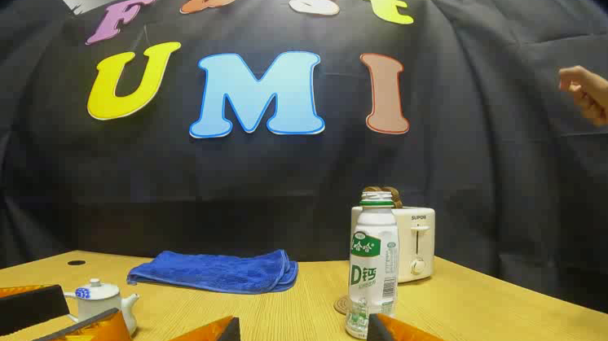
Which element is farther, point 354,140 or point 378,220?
point 354,140

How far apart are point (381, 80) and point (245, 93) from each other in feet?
1.273

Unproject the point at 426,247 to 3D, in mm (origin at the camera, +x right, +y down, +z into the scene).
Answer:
(238, 161, 436)

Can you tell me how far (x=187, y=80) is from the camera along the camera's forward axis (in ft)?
2.086

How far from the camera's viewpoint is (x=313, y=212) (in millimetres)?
640

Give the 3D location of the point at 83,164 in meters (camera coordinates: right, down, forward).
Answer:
(-0.655, -0.055, 0.566)

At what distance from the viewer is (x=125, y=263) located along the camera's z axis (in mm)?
517

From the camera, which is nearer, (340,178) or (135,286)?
(135,286)

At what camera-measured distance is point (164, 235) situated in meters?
0.591

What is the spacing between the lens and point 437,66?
2.406 ft

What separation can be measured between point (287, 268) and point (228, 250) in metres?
0.191

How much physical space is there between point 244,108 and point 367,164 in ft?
1.180

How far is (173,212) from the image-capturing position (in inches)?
23.50

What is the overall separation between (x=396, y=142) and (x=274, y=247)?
0.462m

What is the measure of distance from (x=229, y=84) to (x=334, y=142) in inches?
13.04

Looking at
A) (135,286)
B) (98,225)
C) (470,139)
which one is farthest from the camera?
(470,139)

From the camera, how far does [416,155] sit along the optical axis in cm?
69.7

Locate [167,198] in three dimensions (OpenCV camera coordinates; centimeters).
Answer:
(-35.2, 7.2, 59.7)

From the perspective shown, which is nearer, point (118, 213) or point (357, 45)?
point (118, 213)

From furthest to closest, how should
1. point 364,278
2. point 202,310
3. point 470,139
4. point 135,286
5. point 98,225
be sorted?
point 470,139 > point 98,225 > point 135,286 > point 202,310 > point 364,278

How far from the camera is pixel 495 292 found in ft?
1.065

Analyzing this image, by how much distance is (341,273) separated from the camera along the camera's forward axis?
0.532m

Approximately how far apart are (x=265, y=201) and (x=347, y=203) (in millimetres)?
210
